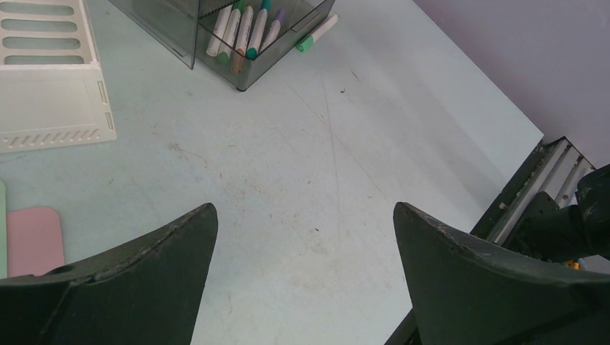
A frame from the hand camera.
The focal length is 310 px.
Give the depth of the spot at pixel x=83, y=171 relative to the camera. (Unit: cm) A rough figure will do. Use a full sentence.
Measured from the camera, the spot at pixel x=83, y=171 is 26 cm away.
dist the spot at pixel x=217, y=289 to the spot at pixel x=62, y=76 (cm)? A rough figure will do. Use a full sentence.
Taking depth into account, the spot at pixel x=217, y=289 and the spot at pixel x=62, y=76 are 19 cm apart.
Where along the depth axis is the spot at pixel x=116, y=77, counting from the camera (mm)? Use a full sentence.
Looking through the camera, the spot at pixel x=116, y=77 is about 310 mm away.
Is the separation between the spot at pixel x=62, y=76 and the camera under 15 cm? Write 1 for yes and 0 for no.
0
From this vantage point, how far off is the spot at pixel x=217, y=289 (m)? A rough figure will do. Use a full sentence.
In this image, the depth of the spot at pixel x=217, y=289 is roughly 0.25 m.
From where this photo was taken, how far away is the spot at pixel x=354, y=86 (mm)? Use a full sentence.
The z-distance from the camera to the spot at pixel x=354, y=86 is 445 mm.
